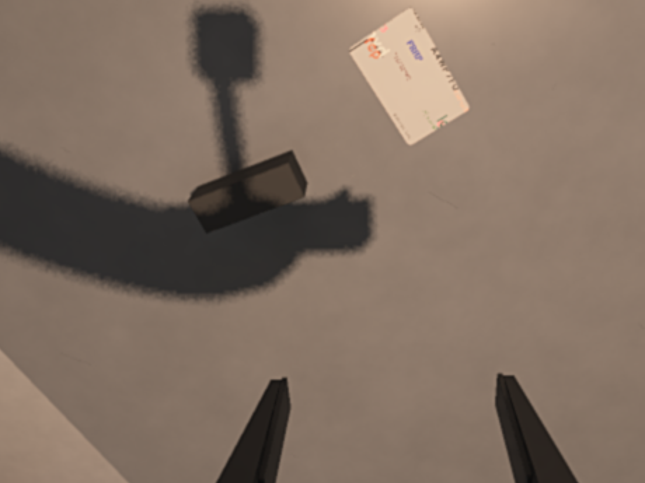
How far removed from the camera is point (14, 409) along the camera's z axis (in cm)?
181.9

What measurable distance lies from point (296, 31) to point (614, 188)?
279 mm

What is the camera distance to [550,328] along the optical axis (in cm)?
50.1

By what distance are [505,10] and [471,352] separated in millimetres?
299

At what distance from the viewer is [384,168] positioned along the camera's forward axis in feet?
1.440

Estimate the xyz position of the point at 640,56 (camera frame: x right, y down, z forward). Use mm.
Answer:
(233, -135, 389)

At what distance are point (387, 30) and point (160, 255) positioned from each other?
260mm

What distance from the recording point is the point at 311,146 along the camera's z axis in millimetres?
434

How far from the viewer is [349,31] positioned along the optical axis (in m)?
0.394

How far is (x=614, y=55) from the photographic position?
0.389 m

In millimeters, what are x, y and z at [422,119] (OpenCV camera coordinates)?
(77, -93, 419)

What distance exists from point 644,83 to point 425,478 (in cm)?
43.9

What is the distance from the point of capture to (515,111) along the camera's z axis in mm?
412

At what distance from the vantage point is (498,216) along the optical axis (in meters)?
0.453
